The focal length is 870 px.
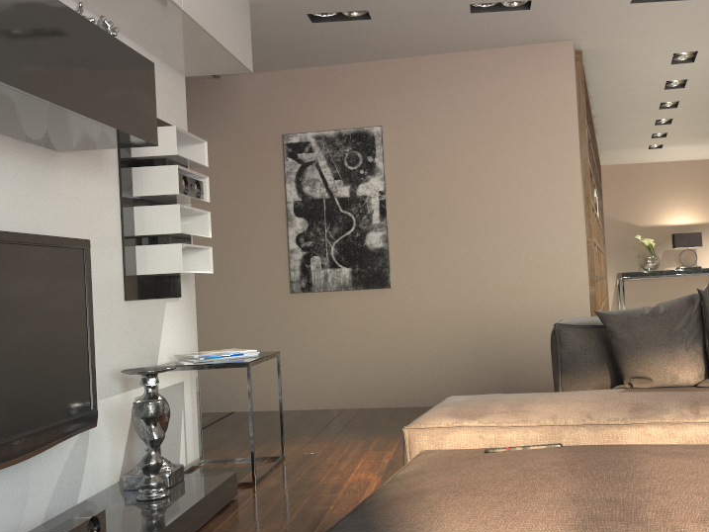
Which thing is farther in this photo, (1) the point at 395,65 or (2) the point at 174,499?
(1) the point at 395,65

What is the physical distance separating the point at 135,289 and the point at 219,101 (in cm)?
289

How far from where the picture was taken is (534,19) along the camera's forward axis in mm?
5373

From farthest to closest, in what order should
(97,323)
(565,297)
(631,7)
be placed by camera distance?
(565,297)
(631,7)
(97,323)

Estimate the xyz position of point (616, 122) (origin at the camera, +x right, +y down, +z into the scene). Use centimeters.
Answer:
(282, -156, 912)

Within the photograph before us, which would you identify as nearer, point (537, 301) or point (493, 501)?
point (493, 501)

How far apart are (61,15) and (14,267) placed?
789 mm

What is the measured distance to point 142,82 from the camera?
3318 mm

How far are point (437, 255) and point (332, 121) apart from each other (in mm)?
1255

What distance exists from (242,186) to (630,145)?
20.3 feet

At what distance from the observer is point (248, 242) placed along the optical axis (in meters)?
6.59

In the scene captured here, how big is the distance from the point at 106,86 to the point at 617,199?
10813mm

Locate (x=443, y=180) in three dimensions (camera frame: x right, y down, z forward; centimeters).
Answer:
(63, -61, 614)

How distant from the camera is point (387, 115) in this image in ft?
20.6

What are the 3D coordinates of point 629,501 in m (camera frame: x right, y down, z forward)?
(0.54, 0.47, 1.67)

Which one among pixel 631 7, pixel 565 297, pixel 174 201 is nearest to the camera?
pixel 174 201

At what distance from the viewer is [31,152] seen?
10.8 feet

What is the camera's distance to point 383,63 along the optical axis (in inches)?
248

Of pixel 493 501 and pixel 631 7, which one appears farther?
pixel 631 7

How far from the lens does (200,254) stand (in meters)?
4.56

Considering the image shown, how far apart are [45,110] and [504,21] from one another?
3433 mm

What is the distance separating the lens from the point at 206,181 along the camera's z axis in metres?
4.56

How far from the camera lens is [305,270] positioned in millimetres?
6424
